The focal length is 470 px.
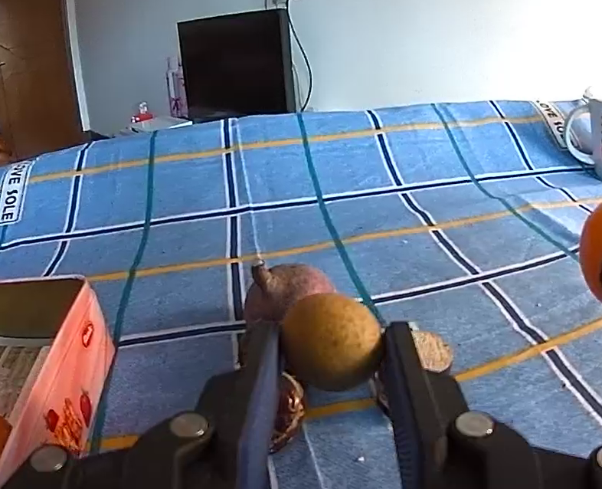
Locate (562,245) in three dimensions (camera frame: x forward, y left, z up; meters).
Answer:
(0.314, -0.197, -0.003)

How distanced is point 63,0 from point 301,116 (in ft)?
14.370

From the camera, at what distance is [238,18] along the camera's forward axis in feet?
5.565

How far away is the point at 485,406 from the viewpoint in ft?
0.650

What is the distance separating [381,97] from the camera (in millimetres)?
1587

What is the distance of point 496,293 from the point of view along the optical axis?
0.911 ft

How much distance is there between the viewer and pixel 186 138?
1.525ft

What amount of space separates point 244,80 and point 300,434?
1807 mm

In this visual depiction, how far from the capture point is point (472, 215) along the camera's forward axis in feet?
1.231

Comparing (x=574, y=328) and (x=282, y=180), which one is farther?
(x=282, y=180)

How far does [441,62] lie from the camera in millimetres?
1359

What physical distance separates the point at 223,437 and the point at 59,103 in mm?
4675

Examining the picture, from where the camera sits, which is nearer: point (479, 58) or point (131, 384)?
point (131, 384)

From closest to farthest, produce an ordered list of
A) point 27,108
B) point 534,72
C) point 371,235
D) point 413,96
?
point 371,235 < point 534,72 < point 413,96 < point 27,108

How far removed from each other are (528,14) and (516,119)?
2.845 feet

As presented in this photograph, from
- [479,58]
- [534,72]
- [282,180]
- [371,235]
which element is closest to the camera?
[371,235]

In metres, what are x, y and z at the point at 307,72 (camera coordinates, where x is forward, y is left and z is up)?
(1.782, -0.021, 0.684)

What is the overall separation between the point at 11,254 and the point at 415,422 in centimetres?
40.9

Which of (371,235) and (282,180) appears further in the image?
(282,180)

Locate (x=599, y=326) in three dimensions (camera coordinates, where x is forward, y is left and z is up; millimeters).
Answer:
(231, -173, -50)

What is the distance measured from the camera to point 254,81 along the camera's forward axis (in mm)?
1774

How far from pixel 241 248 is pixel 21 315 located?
6.83 inches

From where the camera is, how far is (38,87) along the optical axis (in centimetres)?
370.5
